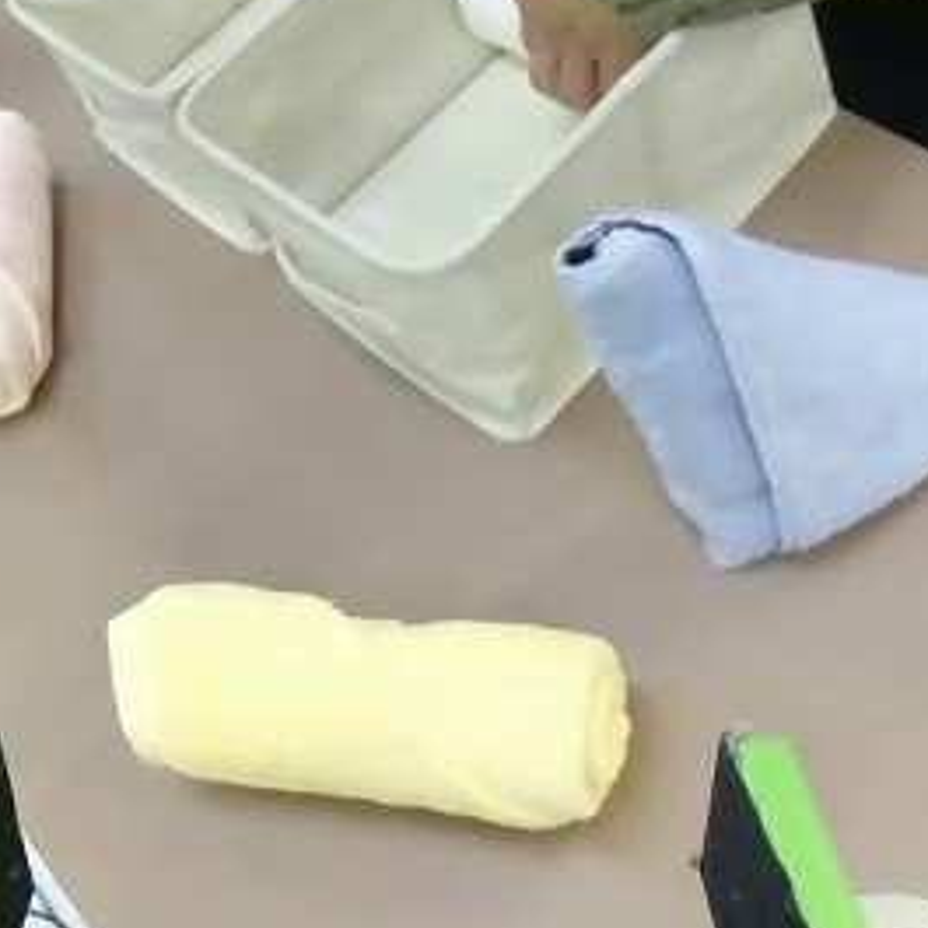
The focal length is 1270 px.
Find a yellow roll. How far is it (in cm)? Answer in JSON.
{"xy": [243, 684], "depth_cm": 54.2}
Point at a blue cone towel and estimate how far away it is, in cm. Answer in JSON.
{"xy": [796, 386], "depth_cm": 48.1}
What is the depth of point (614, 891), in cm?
50.9
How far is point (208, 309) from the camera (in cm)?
76.8
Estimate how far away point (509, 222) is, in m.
0.54
